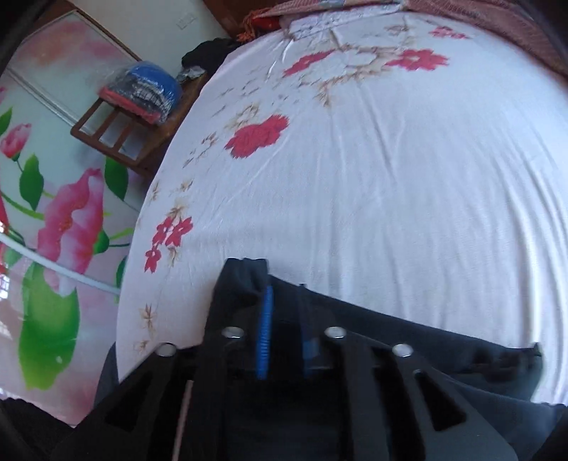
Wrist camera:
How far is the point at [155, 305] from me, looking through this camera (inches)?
9.4 inches

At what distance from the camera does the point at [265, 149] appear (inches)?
9.9 inches

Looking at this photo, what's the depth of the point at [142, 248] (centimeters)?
31.5 centimeters

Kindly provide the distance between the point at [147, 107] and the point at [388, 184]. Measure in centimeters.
121.0 centimeters

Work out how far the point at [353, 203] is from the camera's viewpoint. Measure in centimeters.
16.6 centimeters

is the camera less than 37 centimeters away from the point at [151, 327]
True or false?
true

